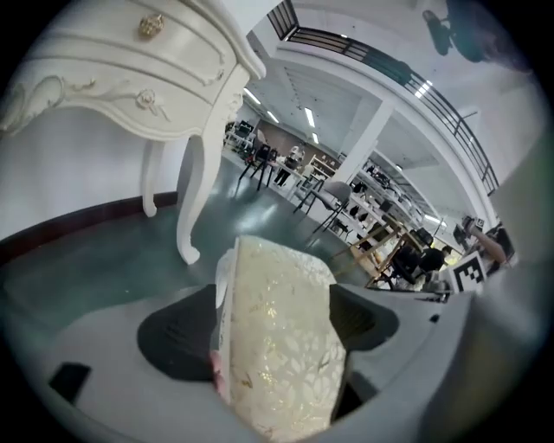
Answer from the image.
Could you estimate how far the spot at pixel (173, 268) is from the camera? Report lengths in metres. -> 0.481 metres
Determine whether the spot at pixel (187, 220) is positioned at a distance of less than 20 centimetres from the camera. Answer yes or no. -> No
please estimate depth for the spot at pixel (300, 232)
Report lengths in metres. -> 1.564 metres
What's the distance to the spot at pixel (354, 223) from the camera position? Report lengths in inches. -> 98.3 inches
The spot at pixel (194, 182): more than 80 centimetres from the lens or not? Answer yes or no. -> No
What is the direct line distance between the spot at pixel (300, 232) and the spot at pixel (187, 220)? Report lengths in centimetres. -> 131.6 centimetres
